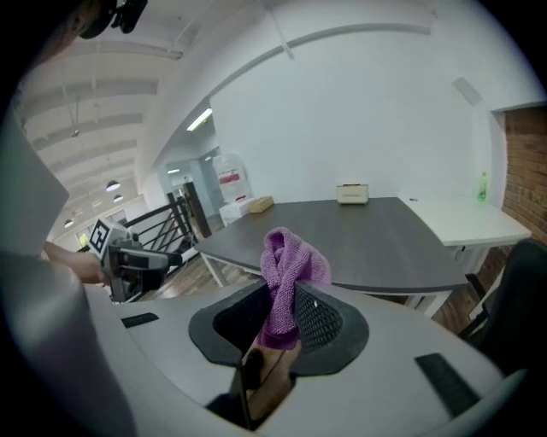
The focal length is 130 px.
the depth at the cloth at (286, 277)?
100 mm
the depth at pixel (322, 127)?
795 mm
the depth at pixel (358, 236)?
466 mm
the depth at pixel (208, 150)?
3455 mm
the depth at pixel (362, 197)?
713 mm
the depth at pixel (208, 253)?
598 mm
